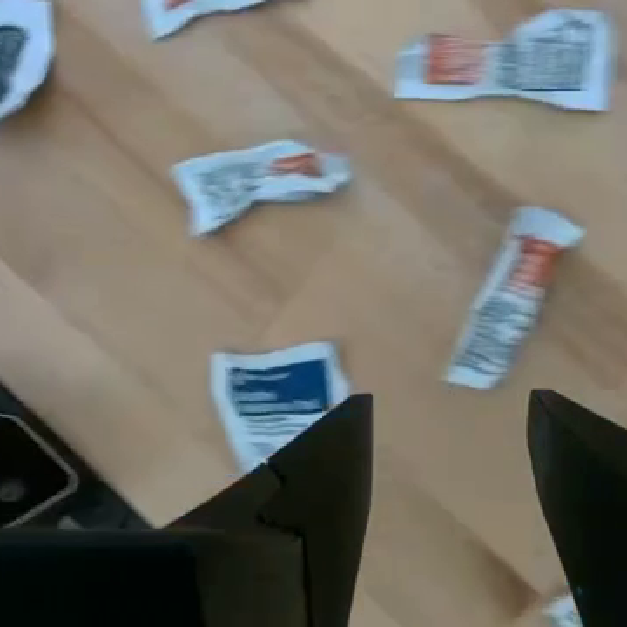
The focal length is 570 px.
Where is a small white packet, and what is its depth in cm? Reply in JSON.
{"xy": [544, 234], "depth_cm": 16.8}
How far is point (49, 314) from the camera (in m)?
0.218
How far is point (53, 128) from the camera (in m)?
0.204
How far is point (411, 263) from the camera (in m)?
0.182
